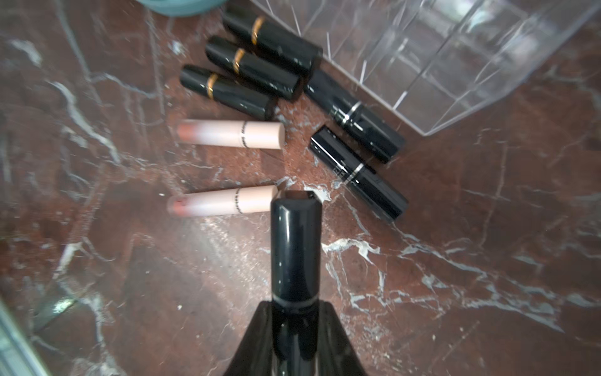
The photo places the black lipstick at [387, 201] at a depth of 14 centimetres.
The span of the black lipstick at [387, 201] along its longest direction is 8 centimetres.
